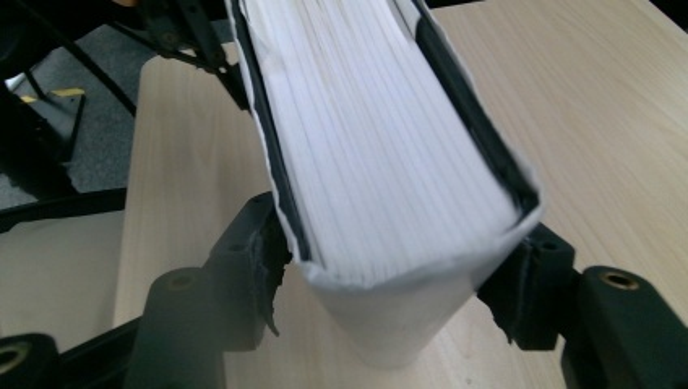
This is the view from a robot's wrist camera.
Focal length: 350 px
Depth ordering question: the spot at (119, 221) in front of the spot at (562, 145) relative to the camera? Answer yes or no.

No

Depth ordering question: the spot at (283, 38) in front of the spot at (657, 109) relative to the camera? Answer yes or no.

Yes

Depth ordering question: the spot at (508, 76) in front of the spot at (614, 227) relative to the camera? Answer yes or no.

No

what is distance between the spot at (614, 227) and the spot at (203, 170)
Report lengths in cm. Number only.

34.4

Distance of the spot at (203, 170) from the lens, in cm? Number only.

31.6

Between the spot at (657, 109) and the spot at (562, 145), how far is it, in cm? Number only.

11.2

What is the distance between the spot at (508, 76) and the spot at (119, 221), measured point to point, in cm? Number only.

43.2

